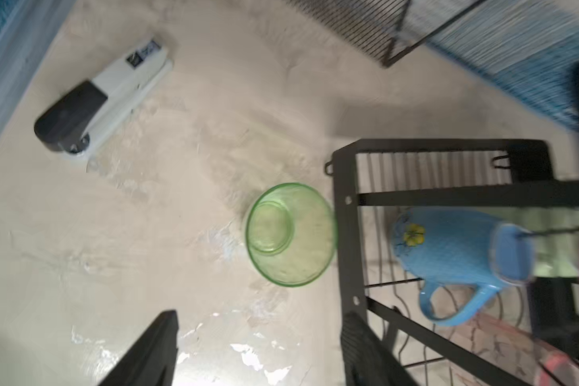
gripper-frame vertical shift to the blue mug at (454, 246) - 83 mm down.
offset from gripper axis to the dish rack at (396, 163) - 188 mm to the right, then 64 mm down.
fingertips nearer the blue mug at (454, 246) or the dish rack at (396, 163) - The blue mug.
